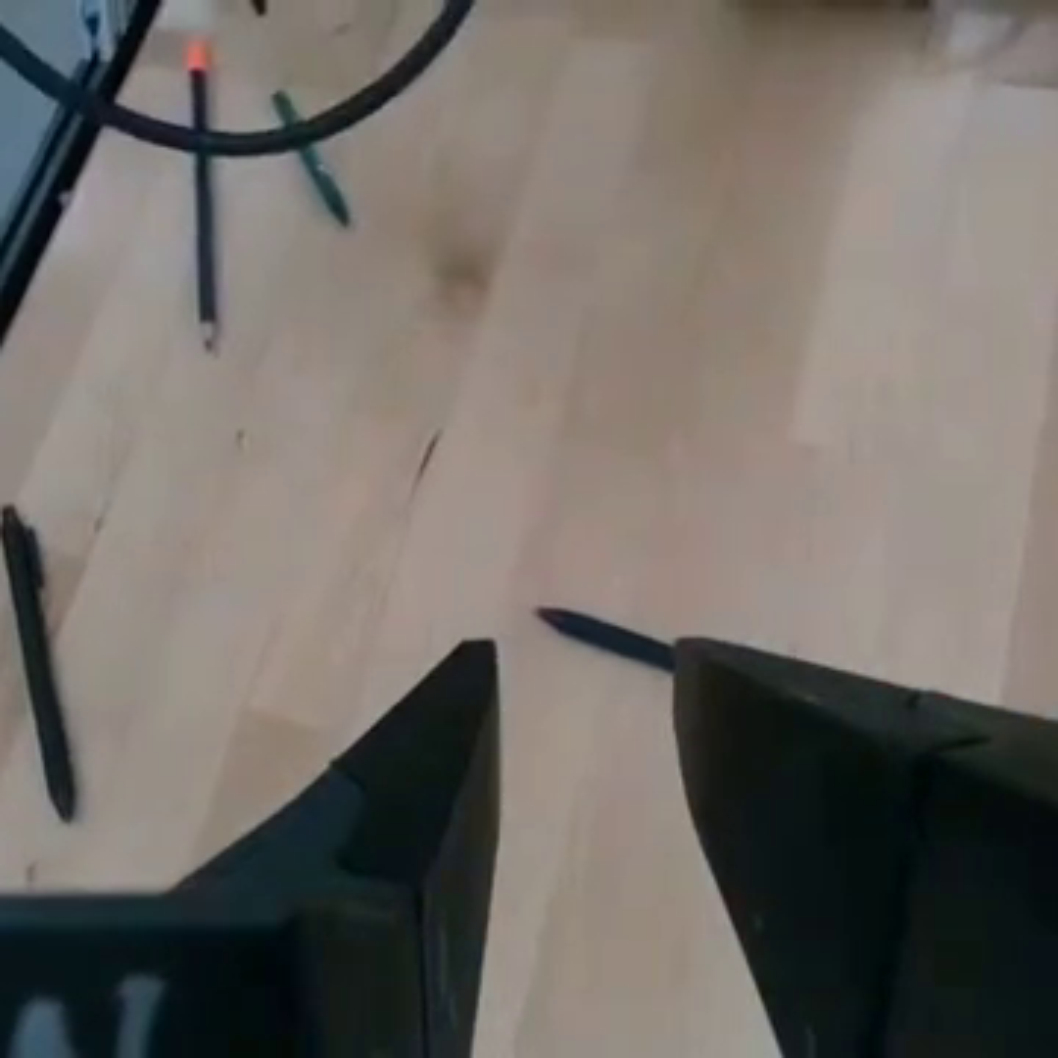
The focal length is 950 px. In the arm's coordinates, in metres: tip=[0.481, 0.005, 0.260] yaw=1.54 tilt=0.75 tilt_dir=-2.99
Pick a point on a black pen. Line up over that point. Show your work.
Black pen: pixel (19, 539)
Going straight down, the gripper lands at: (652, 829)
Error right in the image ~ -0.275 m
Error up in the image ~ 0.124 m
Image right, in the arm's axes = (cos(yaw), sin(yaw)) = (cos(1.54), sin(1.54)) = (0.031, 1.000)
Image up, in the arm's axes = (-sin(yaw), cos(yaw)) = (-1.000, 0.031)
Move = error right * image right + error up * image up = -0.275 * (0.031, 1.000) + 0.124 * (-1.000, 0.031) = (-0.133, -0.271) m
Goal = tip + move = (0.481, 0.005) + (-0.133, -0.271) = (0.348, -0.266) m
Length of the move = sqrt((-0.133)**2 + (-0.271)**2) = 0.302 m
Lined up before the move (within 0.02 m)? 0.302 >= 0.02, so no
